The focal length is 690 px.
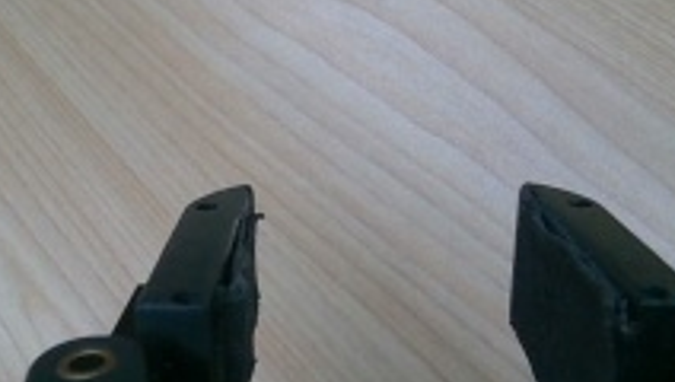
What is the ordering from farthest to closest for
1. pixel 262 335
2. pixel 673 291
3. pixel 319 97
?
pixel 319 97 > pixel 262 335 > pixel 673 291

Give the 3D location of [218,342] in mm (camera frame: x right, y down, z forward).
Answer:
(-13, 16, 74)

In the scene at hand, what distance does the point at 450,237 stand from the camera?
16.6 cm

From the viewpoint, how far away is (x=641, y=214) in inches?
6.41

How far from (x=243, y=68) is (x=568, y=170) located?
89 mm

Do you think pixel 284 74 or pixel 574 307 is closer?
pixel 574 307

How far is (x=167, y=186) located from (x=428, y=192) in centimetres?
6.6

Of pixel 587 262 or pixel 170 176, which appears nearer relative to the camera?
pixel 587 262

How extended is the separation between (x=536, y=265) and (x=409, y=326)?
0.229 feet

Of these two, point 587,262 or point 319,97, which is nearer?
point 587,262

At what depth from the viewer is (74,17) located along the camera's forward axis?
0.201 metres

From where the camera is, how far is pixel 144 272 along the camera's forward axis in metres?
0.170

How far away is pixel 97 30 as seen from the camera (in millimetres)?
198

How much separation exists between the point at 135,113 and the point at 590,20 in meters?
0.124

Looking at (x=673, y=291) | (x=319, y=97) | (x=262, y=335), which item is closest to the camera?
(x=673, y=291)

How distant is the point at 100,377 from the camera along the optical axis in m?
0.065

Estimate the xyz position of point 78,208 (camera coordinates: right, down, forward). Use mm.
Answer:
(-67, 5, 178)

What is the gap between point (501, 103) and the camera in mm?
177

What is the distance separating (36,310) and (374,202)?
87mm

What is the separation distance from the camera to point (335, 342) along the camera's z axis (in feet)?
0.522

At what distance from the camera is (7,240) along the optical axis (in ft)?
0.580

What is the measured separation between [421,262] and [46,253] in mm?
94

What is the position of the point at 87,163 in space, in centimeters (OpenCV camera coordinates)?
(-6.6, -0.7, 18.2)
